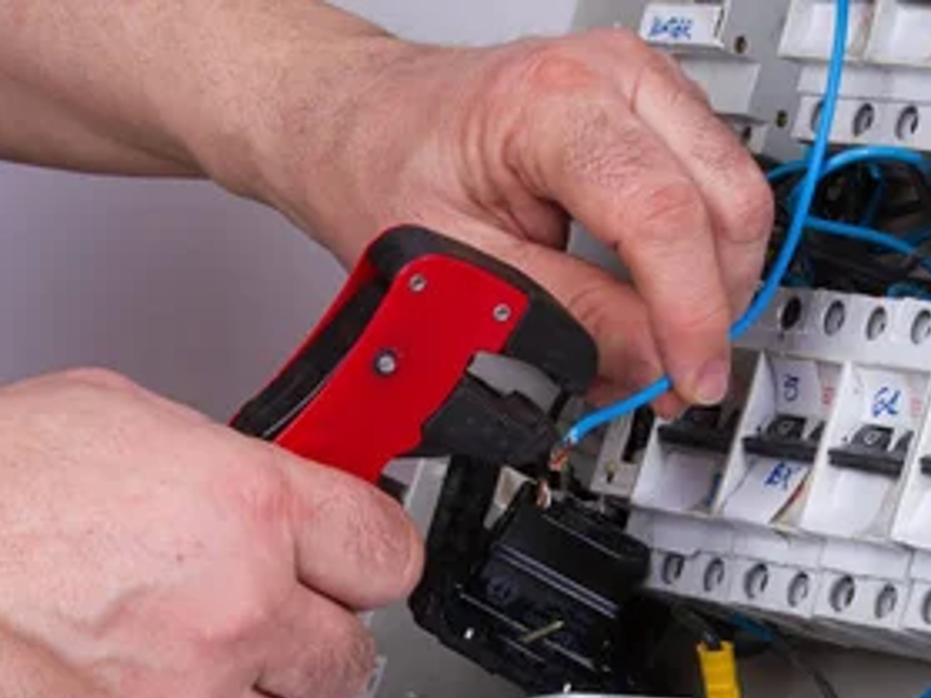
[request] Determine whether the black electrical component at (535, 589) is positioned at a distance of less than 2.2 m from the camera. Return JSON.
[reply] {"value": true}
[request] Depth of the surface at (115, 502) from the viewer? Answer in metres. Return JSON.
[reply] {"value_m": 0.982}
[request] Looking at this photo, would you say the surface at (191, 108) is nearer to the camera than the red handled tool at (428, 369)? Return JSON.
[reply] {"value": false}
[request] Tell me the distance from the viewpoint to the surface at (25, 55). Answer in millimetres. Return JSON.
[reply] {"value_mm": 1287}
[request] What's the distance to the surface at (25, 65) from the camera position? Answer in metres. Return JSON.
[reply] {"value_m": 1.291}
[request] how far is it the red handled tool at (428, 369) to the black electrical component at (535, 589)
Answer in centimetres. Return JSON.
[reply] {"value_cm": 12.0}
